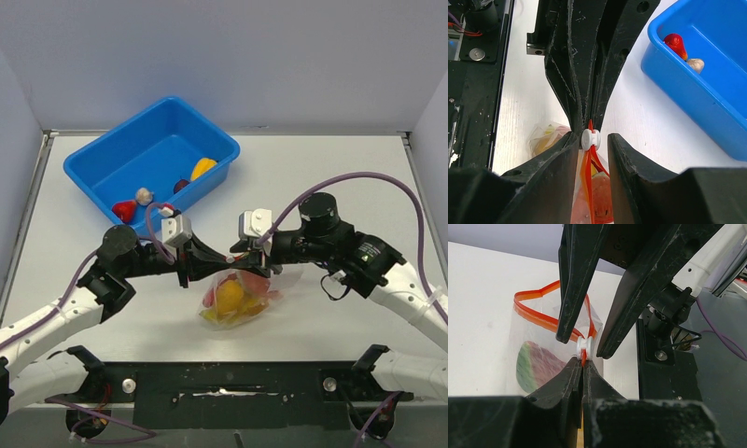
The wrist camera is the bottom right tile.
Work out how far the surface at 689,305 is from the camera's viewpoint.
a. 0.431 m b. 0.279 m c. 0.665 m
a
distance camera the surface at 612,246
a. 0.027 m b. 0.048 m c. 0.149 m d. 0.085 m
c
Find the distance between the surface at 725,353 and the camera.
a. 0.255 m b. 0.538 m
b
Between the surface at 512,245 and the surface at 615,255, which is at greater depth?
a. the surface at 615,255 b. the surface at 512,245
b
